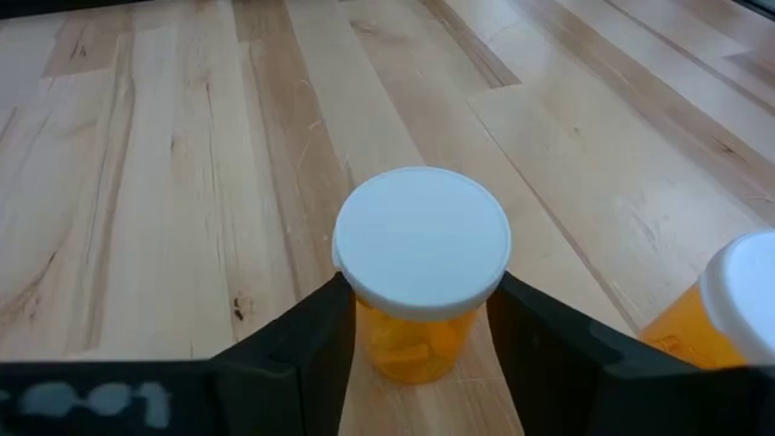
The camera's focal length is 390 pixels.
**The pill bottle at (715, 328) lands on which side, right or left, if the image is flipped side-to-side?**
left

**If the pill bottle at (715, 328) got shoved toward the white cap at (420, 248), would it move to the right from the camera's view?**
no

